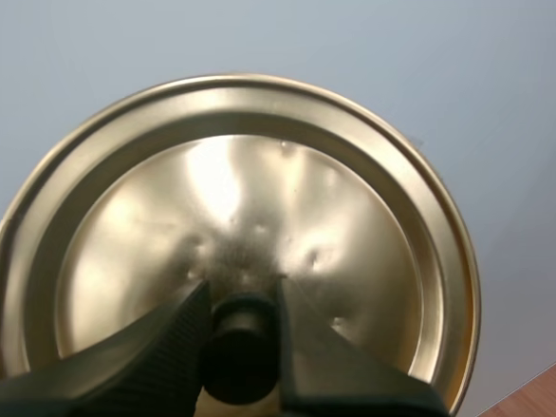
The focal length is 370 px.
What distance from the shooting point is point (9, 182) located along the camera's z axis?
0.961ft

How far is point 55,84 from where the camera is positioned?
0.28 m

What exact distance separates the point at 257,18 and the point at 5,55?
0.19 metres

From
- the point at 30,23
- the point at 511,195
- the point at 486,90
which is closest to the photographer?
the point at 30,23

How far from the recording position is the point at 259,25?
0.948 ft

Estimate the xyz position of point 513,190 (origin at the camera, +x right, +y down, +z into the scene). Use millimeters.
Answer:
(261, -20, 401)

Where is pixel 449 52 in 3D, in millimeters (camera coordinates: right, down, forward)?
(155, -141, 326)

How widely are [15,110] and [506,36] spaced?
42.1 cm

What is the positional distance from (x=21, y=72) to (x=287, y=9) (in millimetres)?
206

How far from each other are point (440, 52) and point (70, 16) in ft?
0.99

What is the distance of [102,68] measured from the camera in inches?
10.95

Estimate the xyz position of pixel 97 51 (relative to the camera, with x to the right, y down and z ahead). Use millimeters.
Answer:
(-135, -117, 274)

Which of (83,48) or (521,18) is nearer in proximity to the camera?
(83,48)

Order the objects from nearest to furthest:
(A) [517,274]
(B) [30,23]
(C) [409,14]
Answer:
(B) [30,23]
(C) [409,14]
(A) [517,274]

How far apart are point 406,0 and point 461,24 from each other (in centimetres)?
5.8

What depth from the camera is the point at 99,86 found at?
0.28 m

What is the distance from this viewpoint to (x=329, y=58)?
30.8 centimetres

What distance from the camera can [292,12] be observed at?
290 mm

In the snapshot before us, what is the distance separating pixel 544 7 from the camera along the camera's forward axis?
331 millimetres

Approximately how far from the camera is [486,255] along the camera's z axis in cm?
42.9

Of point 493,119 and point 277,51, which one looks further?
point 493,119

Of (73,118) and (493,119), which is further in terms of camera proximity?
(493,119)

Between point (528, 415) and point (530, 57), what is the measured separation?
497mm
